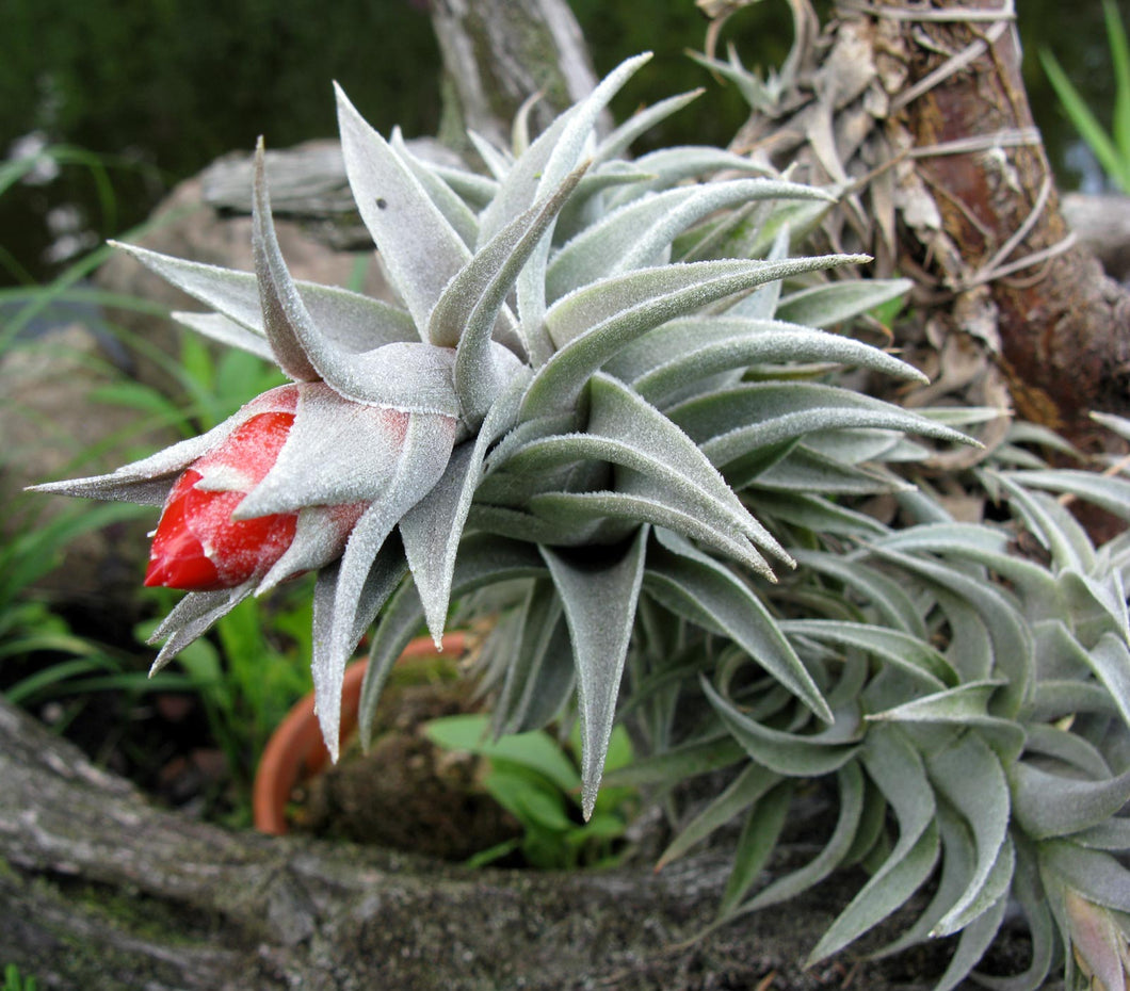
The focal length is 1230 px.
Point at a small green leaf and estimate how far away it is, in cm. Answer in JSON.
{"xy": [504, 747], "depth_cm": 37.2}
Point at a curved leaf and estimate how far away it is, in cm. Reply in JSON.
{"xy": [598, 644], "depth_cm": 22.9}
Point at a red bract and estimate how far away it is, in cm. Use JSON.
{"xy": [210, 521], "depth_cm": 19.9}
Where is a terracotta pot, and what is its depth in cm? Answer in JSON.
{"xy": [307, 742], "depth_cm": 42.4}
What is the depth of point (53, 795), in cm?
32.3
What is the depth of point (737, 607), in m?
0.24
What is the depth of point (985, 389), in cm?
29.6
